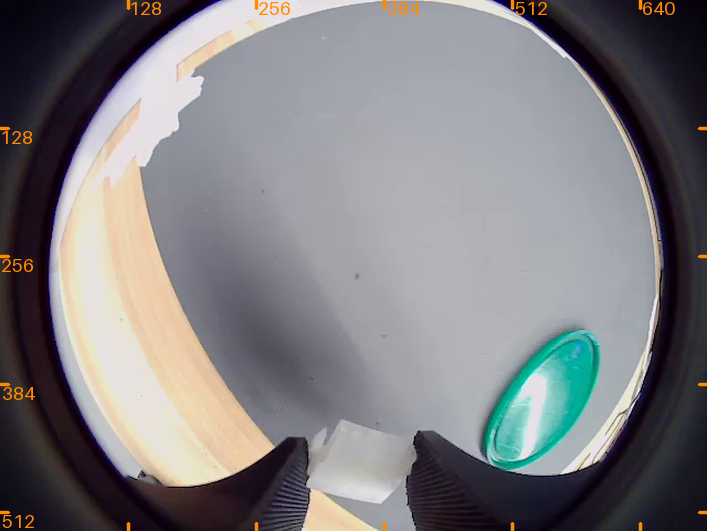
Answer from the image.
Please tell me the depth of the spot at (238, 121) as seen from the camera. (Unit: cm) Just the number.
9.9
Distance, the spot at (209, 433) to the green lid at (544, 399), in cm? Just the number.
16.3
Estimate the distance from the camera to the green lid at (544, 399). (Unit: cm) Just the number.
11.0
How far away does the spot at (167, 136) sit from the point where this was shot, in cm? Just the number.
9.8
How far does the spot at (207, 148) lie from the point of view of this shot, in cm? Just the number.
10.0
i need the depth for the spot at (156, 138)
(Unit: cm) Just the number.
9.8
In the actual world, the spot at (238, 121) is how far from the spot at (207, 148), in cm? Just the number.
1.7
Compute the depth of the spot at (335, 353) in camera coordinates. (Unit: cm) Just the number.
10.7
